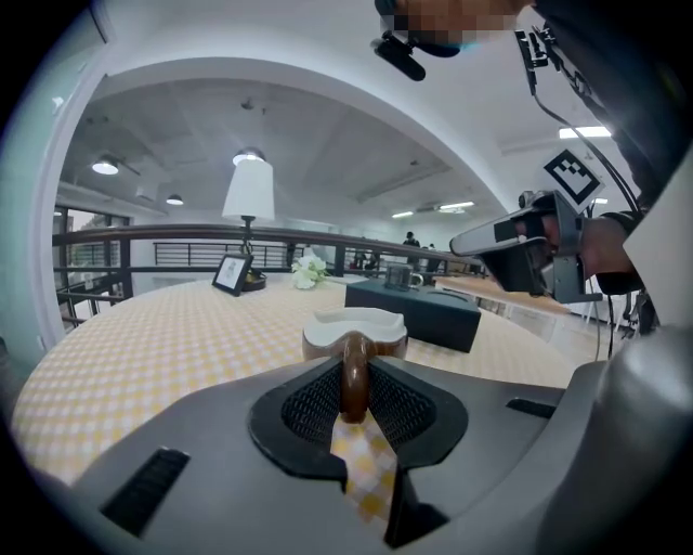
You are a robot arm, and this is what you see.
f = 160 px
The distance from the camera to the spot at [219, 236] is 71.8 centimeters.
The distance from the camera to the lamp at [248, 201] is 38.7 centimeters.
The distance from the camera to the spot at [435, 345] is 22.9 centimeters.
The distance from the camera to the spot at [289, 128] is 251.3 centimeters.
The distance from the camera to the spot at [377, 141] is 290.8 centimeters.
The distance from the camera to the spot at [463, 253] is 15.5 centimeters.
